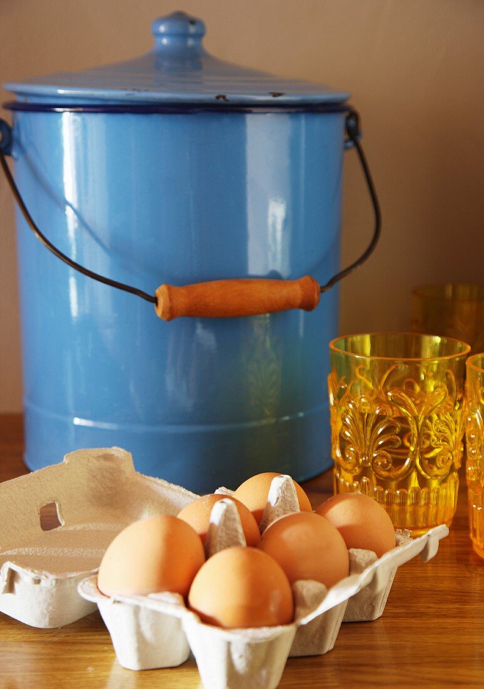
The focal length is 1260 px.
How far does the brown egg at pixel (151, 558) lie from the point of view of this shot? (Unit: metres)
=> Roughly 0.541 meters.
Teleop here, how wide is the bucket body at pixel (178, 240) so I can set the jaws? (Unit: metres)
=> Roughly 0.217 meters.
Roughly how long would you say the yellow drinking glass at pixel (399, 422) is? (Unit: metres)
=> Roughly 0.109 meters.
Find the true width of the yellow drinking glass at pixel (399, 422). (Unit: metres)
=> Roughly 0.071 meters.
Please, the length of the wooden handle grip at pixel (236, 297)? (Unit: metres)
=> Roughly 0.091 meters.
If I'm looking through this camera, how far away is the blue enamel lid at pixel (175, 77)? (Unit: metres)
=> Roughly 0.701 meters.
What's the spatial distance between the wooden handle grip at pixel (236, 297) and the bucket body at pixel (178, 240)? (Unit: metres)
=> Roughly 0.046 meters.
